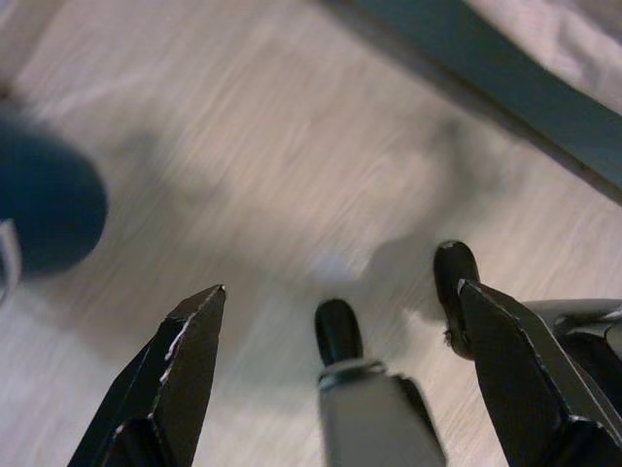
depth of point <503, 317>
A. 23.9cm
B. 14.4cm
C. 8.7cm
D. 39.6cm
C
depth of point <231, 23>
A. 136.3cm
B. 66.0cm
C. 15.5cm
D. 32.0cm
B
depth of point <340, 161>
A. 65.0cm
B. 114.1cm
A
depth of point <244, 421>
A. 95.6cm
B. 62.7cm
B
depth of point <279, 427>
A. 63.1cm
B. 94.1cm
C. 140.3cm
A
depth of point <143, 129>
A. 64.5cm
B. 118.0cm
A
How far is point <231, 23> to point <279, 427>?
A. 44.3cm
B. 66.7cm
B
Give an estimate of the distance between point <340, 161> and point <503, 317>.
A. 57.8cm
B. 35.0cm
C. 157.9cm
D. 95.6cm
A
